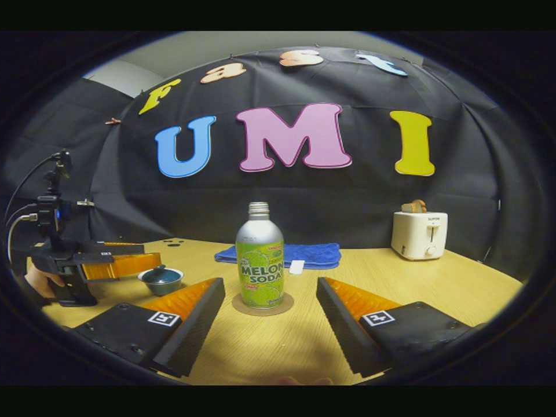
Tell which is farther away: the coaster at (264, 312) or the white toaster at (419, 234). Reply in plain English.
For the coaster at (264, 312) versus the white toaster at (419, 234), the deeper object is the white toaster.
Of the folded blue towel at (313, 253) and the surface at (196, 236), which is a longer way from the camera? Reply in plain English.
Of the pair the folded blue towel at (313, 253) and the surface at (196, 236), the one farther out is the surface at (196, 236).
Please tell me the depth of the surface at (329, 103) as seen from the camera. Reply in plain English.
The depth of the surface at (329, 103) is 0.498 meters.
